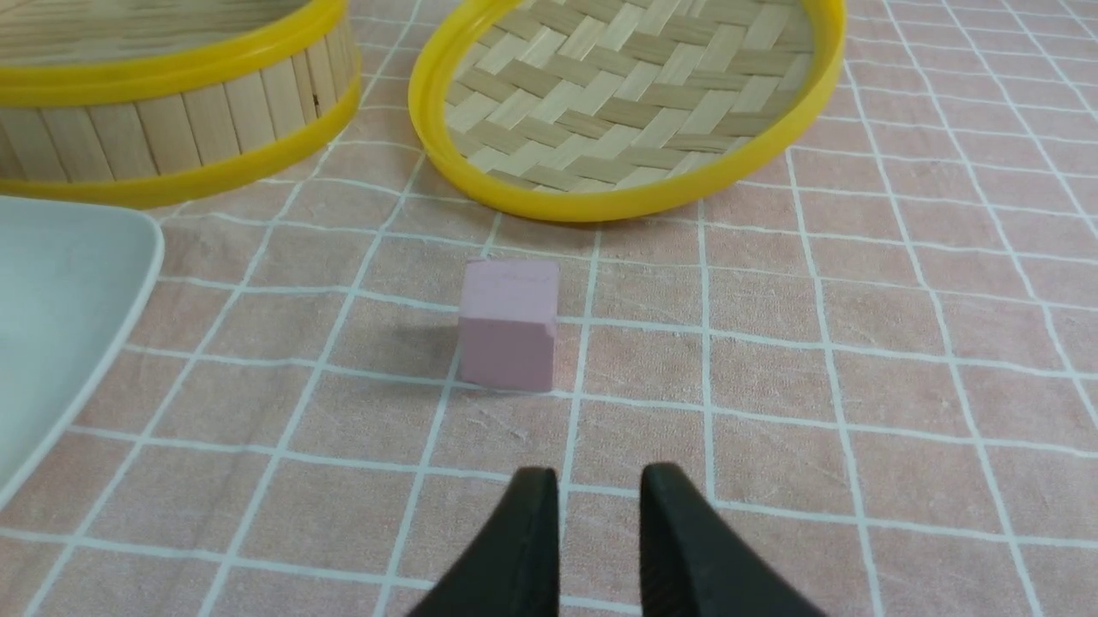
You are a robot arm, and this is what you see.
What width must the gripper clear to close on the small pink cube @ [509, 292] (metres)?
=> 0.034 metres
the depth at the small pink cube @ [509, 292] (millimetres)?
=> 276 millimetres
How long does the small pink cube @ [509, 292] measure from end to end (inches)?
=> 1.9 inches
